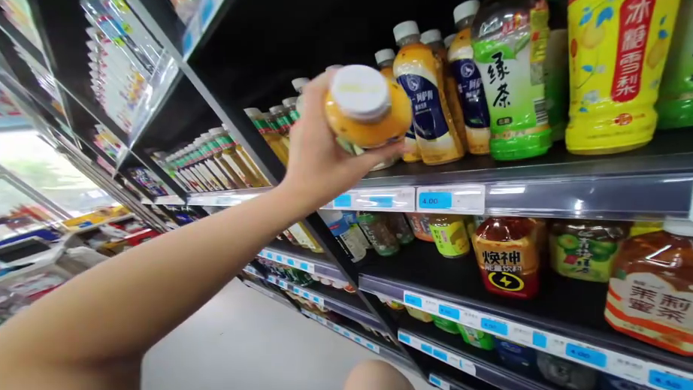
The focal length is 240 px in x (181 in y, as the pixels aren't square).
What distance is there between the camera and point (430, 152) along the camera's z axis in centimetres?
33.2

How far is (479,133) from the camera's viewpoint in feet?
0.999

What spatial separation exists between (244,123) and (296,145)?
0.927ft

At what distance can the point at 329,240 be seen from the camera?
1.758 ft

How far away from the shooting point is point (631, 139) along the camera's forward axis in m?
0.156

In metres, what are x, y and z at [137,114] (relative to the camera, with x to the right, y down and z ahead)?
(-0.501, -0.261, 0.793)

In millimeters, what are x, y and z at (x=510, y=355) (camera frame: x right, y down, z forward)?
(344, 460, 403)

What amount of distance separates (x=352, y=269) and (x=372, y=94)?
536mm

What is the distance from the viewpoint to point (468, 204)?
0.212m

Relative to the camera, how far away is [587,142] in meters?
0.180

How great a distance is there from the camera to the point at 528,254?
272 mm

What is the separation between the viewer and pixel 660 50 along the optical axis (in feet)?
0.438

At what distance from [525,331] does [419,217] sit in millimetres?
353

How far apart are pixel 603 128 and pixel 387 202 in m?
0.234

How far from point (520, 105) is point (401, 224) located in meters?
0.439

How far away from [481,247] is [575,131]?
0.729ft

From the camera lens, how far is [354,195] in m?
0.353

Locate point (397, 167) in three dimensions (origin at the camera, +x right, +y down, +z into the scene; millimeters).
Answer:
(99, -69, 455)
